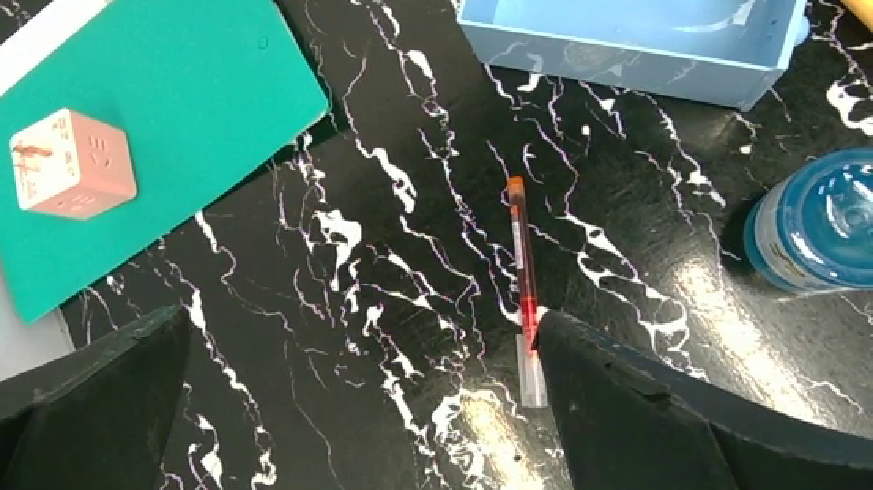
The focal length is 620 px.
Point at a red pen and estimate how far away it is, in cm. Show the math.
Location: (523, 273)
Opposite edges: (512, 179), (535, 407)
Size in the image = √((535 - 512)² + (407 - 179)²) = 229 px
Real size ≈ 14.2 cm
Depth = focal length × real size / size in the image = 620 × 14.2 / 229 = 38.4 cm
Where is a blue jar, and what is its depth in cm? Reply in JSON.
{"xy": [807, 237], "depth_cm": 27.5}
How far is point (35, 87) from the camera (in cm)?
52.6
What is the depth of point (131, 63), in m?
0.494
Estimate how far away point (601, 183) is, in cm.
38.0
